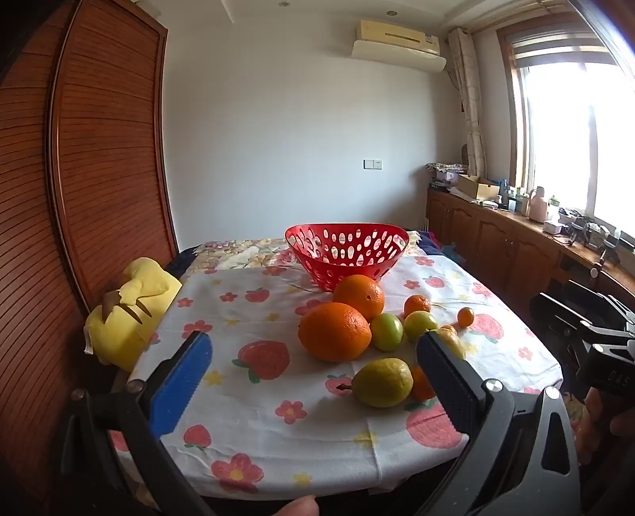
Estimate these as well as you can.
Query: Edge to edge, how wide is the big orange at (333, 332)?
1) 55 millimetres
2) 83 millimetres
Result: 2)
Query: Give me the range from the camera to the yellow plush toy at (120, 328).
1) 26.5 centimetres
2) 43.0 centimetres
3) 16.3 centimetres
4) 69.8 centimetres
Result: 2)
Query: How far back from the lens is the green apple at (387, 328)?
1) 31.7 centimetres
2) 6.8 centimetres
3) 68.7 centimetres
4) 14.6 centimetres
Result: 1)
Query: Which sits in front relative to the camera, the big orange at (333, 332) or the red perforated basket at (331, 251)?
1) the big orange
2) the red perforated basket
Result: 1)
